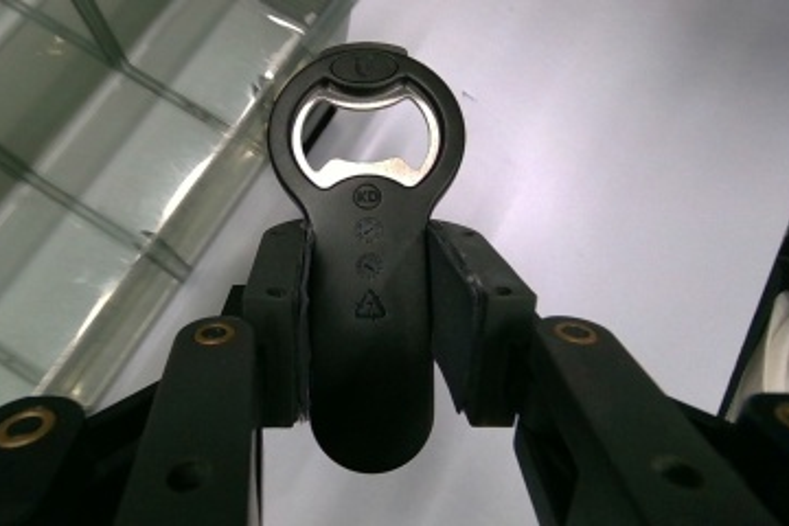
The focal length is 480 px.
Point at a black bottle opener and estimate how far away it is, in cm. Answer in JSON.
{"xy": [367, 202], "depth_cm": 9.2}
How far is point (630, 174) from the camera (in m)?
0.168
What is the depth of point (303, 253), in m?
0.091
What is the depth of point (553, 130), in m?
0.170
